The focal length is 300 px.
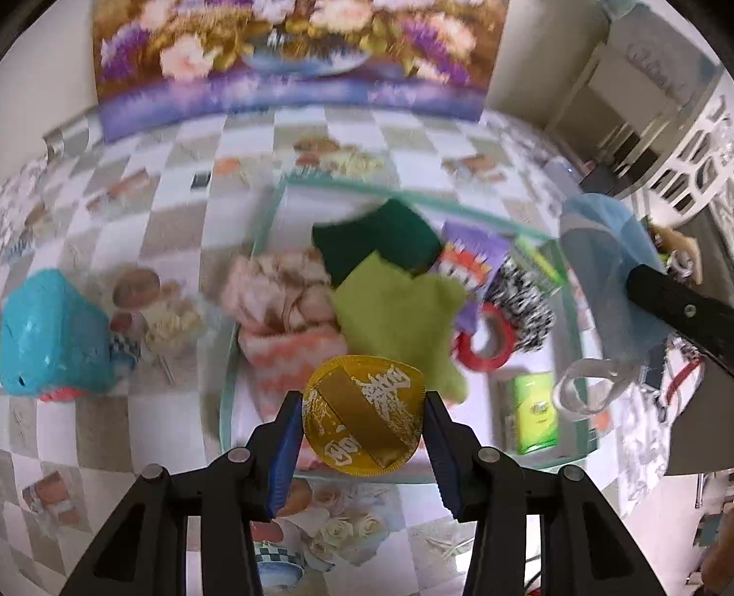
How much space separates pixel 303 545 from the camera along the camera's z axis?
149 millimetres

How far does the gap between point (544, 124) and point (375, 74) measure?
1.434ft

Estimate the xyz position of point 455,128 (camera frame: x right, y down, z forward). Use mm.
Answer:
(133, -258, 384)

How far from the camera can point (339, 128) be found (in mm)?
330

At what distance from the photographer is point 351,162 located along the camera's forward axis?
30.4cm

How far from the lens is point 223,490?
57 mm

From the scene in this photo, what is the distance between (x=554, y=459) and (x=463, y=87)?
0.49 meters

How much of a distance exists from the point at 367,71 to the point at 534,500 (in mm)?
457

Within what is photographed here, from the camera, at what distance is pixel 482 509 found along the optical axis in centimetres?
5.9

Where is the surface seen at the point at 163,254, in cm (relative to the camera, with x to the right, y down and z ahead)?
(-18.1, -4.3, 22.1)

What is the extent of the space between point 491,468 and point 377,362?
5.7cm

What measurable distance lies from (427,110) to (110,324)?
480mm

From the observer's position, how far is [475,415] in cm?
21.0

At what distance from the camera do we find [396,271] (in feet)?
0.68

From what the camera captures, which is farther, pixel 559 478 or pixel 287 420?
pixel 287 420

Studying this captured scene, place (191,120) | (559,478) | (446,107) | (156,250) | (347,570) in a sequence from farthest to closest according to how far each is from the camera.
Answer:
(446,107)
(191,120)
(156,250)
(347,570)
(559,478)

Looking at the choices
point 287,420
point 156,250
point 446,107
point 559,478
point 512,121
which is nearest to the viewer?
point 559,478

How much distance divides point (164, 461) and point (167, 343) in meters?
0.09

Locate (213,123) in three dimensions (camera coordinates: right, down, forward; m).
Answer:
(-0.199, -0.236, 0.308)

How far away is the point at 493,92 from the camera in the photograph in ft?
1.44

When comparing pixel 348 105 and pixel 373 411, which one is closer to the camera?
pixel 373 411

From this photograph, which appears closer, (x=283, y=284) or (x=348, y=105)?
(x=283, y=284)

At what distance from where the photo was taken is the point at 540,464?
194 mm
